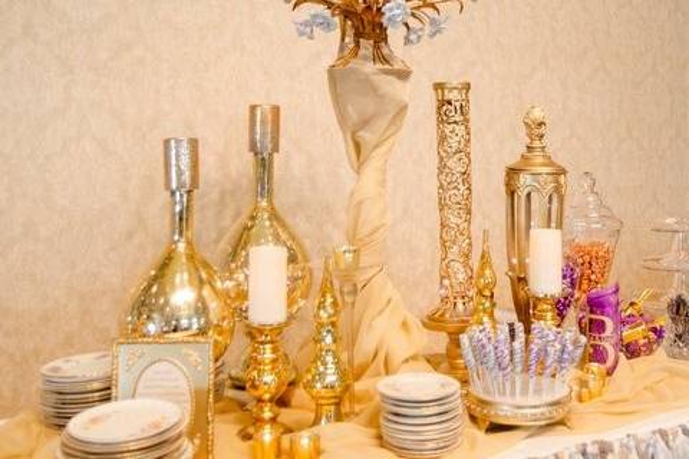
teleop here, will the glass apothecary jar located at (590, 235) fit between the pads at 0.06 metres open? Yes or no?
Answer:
no
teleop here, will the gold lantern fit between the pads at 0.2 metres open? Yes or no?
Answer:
yes
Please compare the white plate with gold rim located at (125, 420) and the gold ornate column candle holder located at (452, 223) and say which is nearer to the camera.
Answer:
the white plate with gold rim
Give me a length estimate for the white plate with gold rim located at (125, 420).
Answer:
0.15 metres
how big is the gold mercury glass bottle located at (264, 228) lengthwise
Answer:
0.46 metres
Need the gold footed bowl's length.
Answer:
0.15 metres
